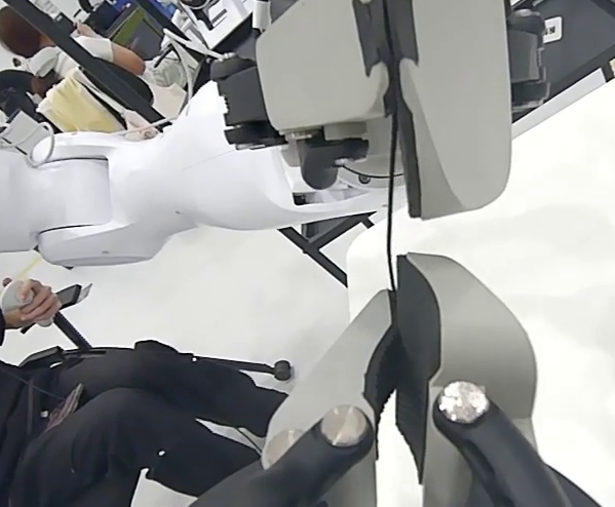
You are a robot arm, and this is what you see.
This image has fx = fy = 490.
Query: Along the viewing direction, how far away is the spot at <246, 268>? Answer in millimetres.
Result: The spot at <246, 268> sits about 1876 millimetres away.
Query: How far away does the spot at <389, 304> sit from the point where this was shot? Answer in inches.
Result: The spot at <389, 304> sits about 4.5 inches away.
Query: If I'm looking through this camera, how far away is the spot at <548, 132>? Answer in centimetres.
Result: About 48.1 centimetres.
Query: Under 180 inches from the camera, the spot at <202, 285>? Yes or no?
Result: Yes
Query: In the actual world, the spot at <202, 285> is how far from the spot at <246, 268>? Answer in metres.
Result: Around 0.236 metres, point to point.
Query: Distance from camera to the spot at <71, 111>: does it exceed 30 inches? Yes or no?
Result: Yes
